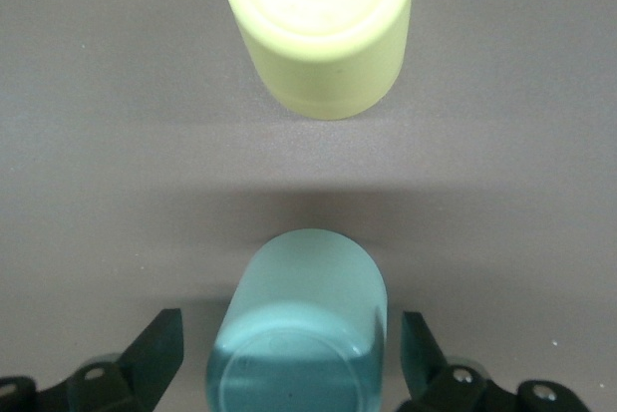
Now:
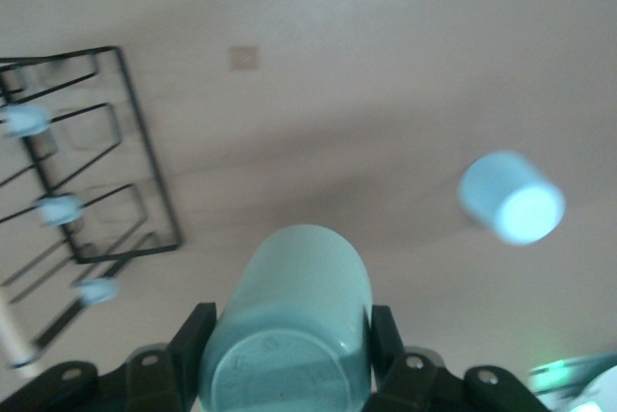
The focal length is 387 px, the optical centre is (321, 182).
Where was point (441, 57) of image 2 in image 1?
out of view
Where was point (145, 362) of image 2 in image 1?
on the gripper
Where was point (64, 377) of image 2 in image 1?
on the gripper
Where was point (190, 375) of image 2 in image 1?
on the gripper
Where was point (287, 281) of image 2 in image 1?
moved
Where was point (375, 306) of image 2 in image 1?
on the gripper
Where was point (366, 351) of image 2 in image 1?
on the gripper
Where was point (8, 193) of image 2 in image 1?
out of view
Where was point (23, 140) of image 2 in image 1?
out of view
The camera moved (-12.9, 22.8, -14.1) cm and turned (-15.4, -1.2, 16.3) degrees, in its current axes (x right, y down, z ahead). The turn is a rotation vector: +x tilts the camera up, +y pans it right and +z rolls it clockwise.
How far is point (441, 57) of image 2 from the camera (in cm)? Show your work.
Match in image 1: out of view, so can't triangulate
Depth ≈ 38.5 cm
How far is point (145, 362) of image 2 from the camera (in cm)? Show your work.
Match in image 1: it moves with the camera, so can't triangulate
Depth ≈ 11.1 cm
